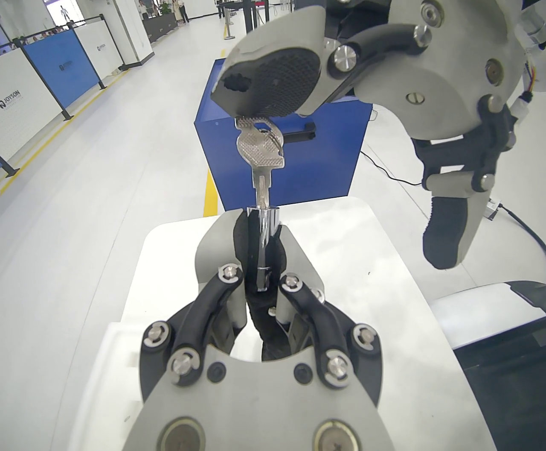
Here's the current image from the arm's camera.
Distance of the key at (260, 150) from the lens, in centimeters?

The camera is 11.3 centimeters from the key at (260, 150).

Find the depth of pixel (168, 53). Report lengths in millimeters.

The camera is 4986 millimeters from pixel (168, 53).

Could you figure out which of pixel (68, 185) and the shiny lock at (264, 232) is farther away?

That would be pixel (68, 185).

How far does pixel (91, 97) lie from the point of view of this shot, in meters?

The depth is 3.607 meters.

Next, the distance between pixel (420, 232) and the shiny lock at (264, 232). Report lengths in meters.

Roughly 1.402 meters.

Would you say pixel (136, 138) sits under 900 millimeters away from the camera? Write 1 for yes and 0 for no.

0

